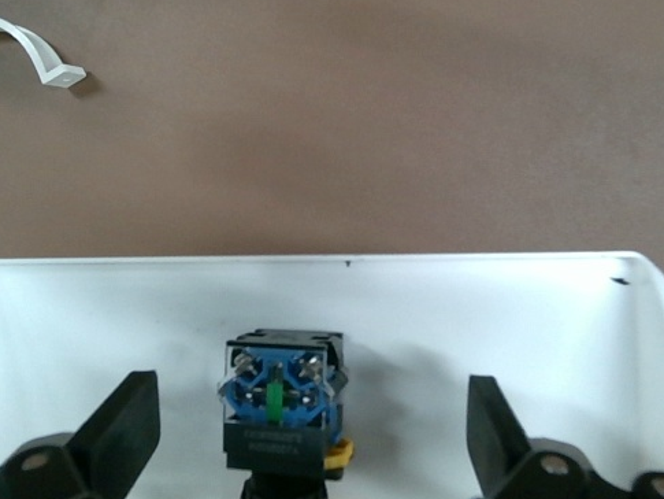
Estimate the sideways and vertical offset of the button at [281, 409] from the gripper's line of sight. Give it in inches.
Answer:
left by 0.5 inches, then down by 0.4 inches
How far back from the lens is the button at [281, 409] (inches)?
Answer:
6.6 inches
